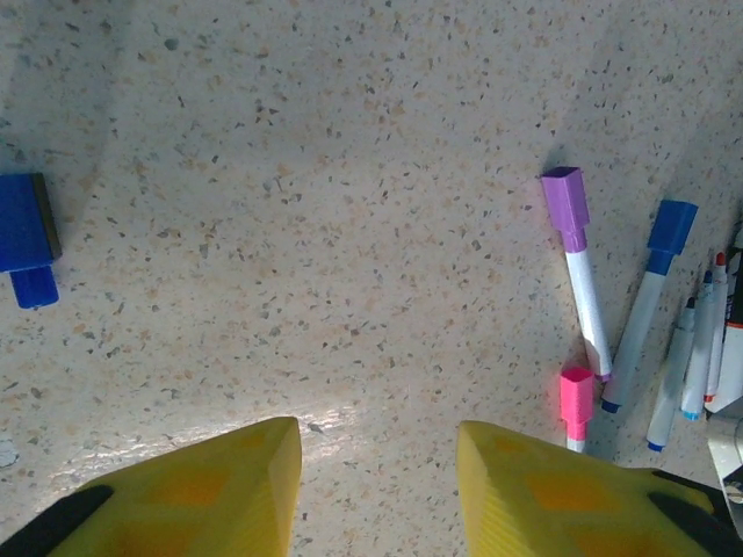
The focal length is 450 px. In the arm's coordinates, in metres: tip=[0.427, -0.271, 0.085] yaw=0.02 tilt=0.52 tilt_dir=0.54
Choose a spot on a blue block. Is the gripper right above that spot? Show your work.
Blue block: at (26, 232)
Going straight down, the gripper lands at: (287, 337)
Offset right in the picture ~ -0.066 m
Offset up in the picture ~ 0.041 m
Picture right, in the arm's axes = (cos(yaw), sin(yaw)) = (cos(0.02), sin(0.02)) = (1.000, 0.020)
Picture up, in the arm's axes = (-sin(yaw), cos(yaw)) = (-0.020, 1.000)
Move = offset right * picture right + offset up * picture up = -0.066 * (1.000, 0.020) + 0.041 * (-0.020, 1.000) = (-0.067, 0.040) m
Target = tip + move = (0.427, -0.271) + (-0.067, 0.040) = (0.360, -0.231) m
Length of the move = sqrt((-0.067)**2 + 0.040**2) = 0.078 m
Lined up (within 0.02 m)? 0.078 >= 0.02, so no
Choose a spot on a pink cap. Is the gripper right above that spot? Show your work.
Pink cap: at (576, 400)
Going straight down, the gripper lands at: (287, 337)
Offset right in the picture ~ 0.132 m
Offset up in the picture ~ -0.049 m
Picture right, in the arm's axes = (cos(yaw), sin(yaw)) = (cos(0.02), sin(0.02)) = (1.000, 0.020)
Picture up, in the arm's axes = (-sin(yaw), cos(yaw)) = (-0.020, 1.000)
Move = offset right * picture right + offset up * picture up = 0.132 * (1.000, 0.020) + (-0.049) * (-0.020, 1.000) = (0.133, -0.046) m
Target = tip + move = (0.427, -0.271) + (0.133, -0.046) = (0.560, -0.317) m
Length of the move = sqrt(0.133**2 + (-0.046)**2) = 0.141 m
Lined up (within 0.02 m)? 0.141 >= 0.02, so no
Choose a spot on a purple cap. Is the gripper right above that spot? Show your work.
Purple cap: at (565, 207)
Going straight down, the gripper lands at: (287, 337)
Offset right in the picture ~ 0.111 m
Offset up in the picture ~ 0.042 m
Picture right, in the arm's axes = (cos(yaw), sin(yaw)) = (cos(0.02), sin(0.02)) = (1.000, 0.020)
Picture up, in the arm's axes = (-sin(yaw), cos(yaw)) = (-0.020, 1.000)
Move = offset right * picture right + offset up * picture up = 0.111 * (1.000, 0.020) + 0.042 * (-0.020, 1.000) = (0.110, 0.044) m
Target = tip + move = (0.427, -0.271) + (0.110, 0.044) = (0.537, -0.227) m
Length of the move = sqrt(0.110**2 + 0.044**2) = 0.118 m
Lined up (within 0.02 m)? 0.118 >= 0.02, so no
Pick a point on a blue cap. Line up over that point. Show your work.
Blue cap: at (672, 226)
Going straight down, the gripper lands at: (287, 337)
Offset right in the picture ~ 0.180 m
Offset up in the picture ~ 0.030 m
Picture right, in the arm's axes = (cos(yaw), sin(yaw)) = (cos(0.02), sin(0.02)) = (1.000, 0.020)
Picture up, in the arm's axes = (-sin(yaw), cos(yaw)) = (-0.020, 1.000)
Move = offset right * picture right + offset up * picture up = 0.180 * (1.000, 0.020) + 0.030 * (-0.020, 1.000) = (0.179, 0.034) m
Target = tip + move = (0.427, -0.271) + (0.179, 0.034) = (0.606, -0.237) m
Length of the move = sqrt(0.179**2 + 0.034**2) = 0.182 m
Lined up already (within 0.02 m)? 0.182 >= 0.02, so no
